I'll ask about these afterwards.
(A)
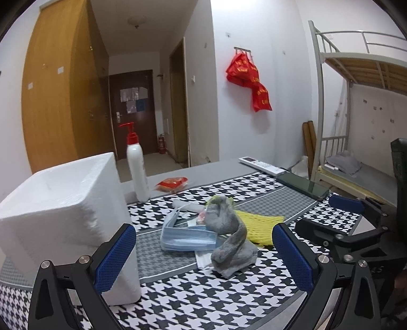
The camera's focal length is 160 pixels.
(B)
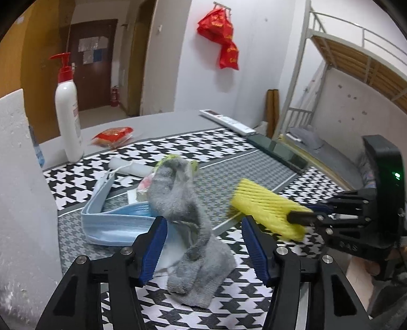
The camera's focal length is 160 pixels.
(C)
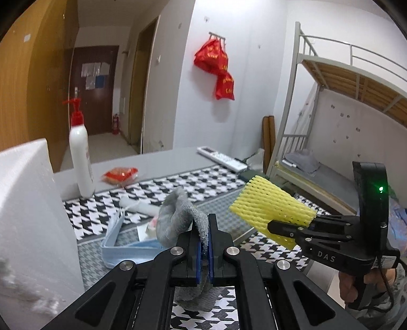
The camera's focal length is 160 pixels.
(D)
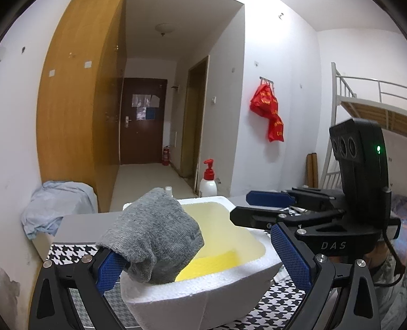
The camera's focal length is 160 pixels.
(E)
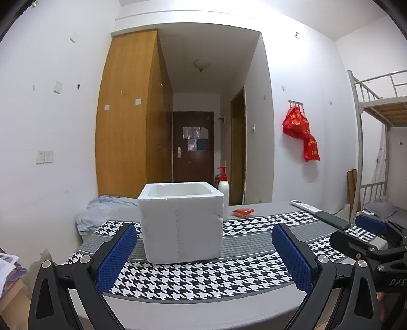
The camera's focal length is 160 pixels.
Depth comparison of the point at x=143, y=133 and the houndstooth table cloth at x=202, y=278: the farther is the point at x=143, y=133.
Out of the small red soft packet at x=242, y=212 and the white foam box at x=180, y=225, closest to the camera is the white foam box.
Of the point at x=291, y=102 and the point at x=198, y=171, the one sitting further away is the point at x=198, y=171.
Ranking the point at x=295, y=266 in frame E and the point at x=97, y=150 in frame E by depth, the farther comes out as the point at x=97, y=150 in frame E.
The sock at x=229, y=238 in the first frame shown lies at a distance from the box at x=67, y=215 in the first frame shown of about 18.3 cm.
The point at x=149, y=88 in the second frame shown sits 165.1 cm from the camera.
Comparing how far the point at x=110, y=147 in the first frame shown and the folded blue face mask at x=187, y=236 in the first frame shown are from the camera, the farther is the point at x=110, y=147 in the first frame shown.
